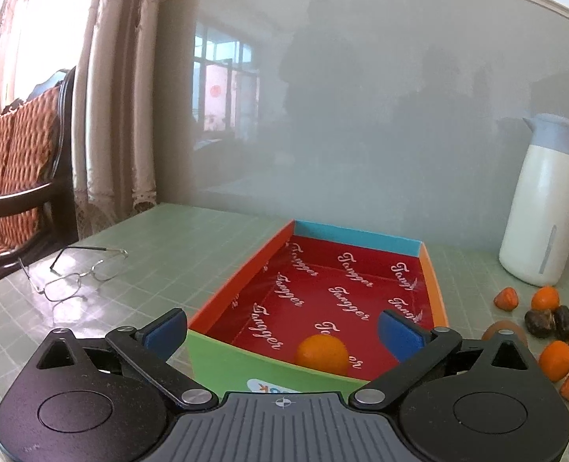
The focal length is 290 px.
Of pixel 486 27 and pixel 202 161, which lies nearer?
pixel 486 27

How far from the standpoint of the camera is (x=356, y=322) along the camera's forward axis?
10.59 inches

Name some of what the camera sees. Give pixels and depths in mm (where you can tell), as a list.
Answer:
- white thermos jug [544,205]
- chair [15,173]
- red-lined cardboard tray [434,287]: 234 mm
- brown kiwi [498,327]
- mandarin [322,353]: 185 mm

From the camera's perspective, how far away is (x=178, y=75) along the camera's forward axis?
0.580m

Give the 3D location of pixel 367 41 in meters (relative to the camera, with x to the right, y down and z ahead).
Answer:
(0.148, -0.341, 0.437)

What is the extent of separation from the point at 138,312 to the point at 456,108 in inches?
21.89

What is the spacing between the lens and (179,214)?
1.812 feet

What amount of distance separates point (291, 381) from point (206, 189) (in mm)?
551

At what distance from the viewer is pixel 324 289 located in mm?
325

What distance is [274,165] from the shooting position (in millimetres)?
568

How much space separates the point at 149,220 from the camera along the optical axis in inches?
20.24

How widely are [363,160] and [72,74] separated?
0.761 metres

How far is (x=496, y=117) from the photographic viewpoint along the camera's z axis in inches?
15.45

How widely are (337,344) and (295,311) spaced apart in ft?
0.306

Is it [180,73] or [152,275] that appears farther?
[180,73]

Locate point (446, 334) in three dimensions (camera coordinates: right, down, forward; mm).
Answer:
(56, 35, 87)

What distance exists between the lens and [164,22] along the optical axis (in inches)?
21.67

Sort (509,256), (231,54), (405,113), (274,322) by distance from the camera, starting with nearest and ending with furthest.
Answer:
(274,322) → (509,256) → (405,113) → (231,54)
